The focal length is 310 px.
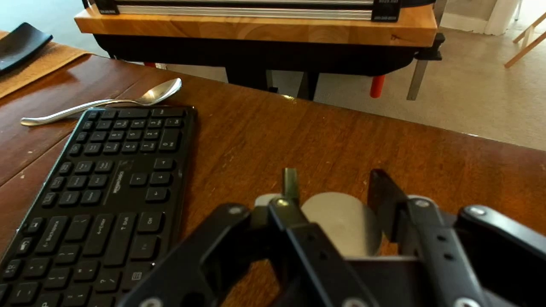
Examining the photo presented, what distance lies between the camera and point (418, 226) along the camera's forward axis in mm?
102

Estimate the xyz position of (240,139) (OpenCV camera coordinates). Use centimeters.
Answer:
(-4.0, -1.7, 35.7)

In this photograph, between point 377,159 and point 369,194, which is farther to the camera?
point 377,159

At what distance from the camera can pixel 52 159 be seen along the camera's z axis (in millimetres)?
353

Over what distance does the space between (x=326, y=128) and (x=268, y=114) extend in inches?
2.89

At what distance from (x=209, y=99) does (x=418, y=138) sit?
0.26m

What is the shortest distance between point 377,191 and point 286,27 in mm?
396

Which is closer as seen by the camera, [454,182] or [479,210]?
[479,210]

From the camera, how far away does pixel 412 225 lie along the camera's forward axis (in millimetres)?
107

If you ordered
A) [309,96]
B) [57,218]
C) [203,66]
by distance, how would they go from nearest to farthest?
1. [57,218]
2. [203,66]
3. [309,96]

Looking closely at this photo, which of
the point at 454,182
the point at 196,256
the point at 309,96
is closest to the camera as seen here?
the point at 196,256

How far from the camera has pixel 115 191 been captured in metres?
0.29

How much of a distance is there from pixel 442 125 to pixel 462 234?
1499mm

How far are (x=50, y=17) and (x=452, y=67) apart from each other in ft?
9.93

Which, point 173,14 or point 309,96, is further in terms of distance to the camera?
point 309,96

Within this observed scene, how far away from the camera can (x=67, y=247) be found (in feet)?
0.81

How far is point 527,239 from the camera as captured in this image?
0.10m

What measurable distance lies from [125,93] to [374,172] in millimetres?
390

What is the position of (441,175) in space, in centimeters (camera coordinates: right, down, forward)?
(16.1, 2.1, 30.4)

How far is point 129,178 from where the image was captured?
30.2cm

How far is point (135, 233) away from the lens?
0.26 meters

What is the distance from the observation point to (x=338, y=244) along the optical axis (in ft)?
0.48

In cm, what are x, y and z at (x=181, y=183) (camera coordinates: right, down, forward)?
(-9.1, 2.8, 30.2)
